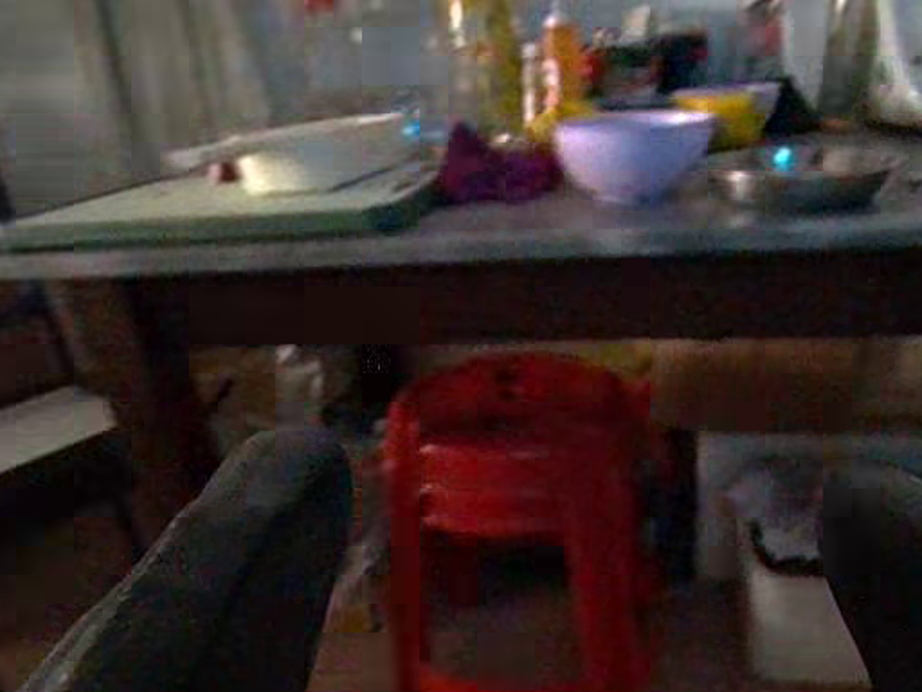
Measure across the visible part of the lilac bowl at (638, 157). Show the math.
True size ~ 12.2 cm
Opposite edges: (560, 162), (705, 153)
Size in the image = sqrt((705 - 560)**2 + (162 - 153)**2) = 145 px
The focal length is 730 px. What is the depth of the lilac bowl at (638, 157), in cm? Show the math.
Depth = focal length * true size / size in the image = 730 * 12.2 / 145 = 61.4 cm
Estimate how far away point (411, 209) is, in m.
0.599
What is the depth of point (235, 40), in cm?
105.3
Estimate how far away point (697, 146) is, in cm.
58.7
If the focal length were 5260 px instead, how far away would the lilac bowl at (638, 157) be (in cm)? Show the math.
Depth = focal length * true size / size in the image = 5260 * 12.2 / 145 = 442.6 cm
